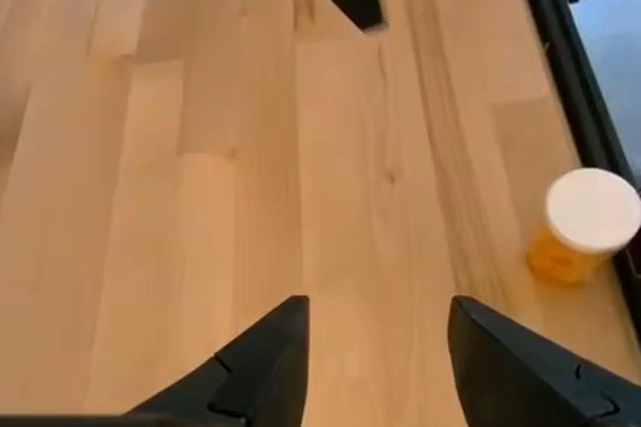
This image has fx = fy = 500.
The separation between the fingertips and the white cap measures 18.5 cm.
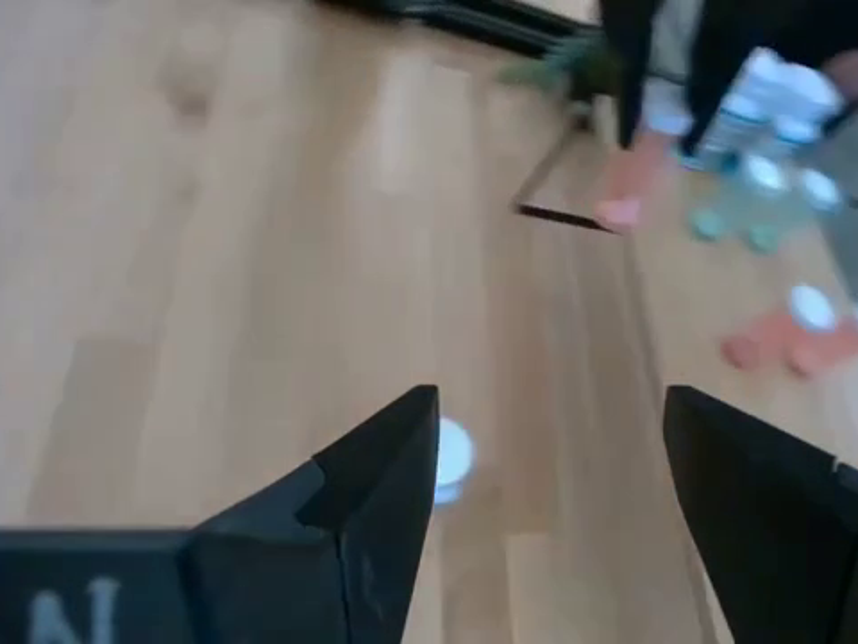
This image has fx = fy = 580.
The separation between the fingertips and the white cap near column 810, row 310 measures 26.3 cm.
